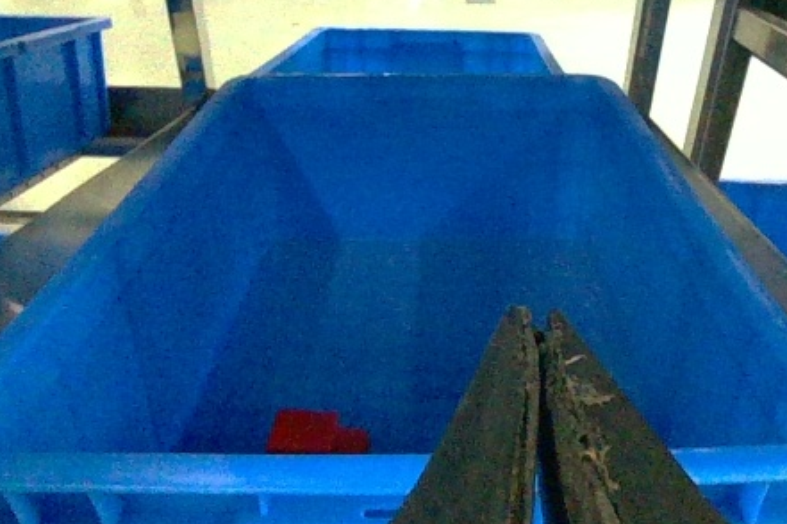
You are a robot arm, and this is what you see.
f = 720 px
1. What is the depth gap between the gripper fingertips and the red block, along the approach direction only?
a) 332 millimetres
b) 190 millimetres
b) 190 millimetres
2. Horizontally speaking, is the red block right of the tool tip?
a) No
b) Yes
a) No
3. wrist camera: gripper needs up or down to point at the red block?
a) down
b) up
a) down
